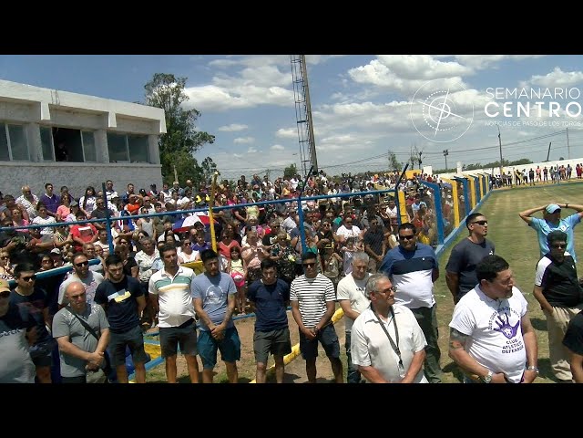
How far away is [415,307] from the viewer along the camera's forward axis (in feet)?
17.2

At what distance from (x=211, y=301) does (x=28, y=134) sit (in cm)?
1434

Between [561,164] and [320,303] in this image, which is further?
[561,164]

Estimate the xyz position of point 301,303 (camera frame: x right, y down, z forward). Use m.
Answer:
(0.11, 0.93, 5.59)

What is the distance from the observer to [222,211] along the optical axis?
1023cm

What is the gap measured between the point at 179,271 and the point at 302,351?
68.5 inches

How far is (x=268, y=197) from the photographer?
55.0 ft

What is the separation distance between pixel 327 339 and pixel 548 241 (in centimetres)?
256

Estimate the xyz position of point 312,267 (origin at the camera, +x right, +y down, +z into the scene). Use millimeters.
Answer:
(237, 539, 5570)

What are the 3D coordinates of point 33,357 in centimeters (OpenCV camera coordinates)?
(-251, 134, 489)

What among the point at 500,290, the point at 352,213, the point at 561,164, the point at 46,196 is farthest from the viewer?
the point at 561,164

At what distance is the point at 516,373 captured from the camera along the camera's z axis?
3.83 metres

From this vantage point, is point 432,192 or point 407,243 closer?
point 407,243

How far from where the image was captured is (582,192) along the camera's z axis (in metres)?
29.5

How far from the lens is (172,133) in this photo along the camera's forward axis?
45000 mm

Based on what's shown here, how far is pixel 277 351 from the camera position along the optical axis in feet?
18.8

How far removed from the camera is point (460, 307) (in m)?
3.87

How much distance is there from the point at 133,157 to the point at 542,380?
804 inches

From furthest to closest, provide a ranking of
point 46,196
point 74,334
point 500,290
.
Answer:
point 46,196 → point 74,334 → point 500,290

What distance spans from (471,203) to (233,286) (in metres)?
18.9

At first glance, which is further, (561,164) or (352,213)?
(561,164)

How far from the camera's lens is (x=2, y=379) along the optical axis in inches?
178

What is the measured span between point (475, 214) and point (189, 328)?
3452 mm
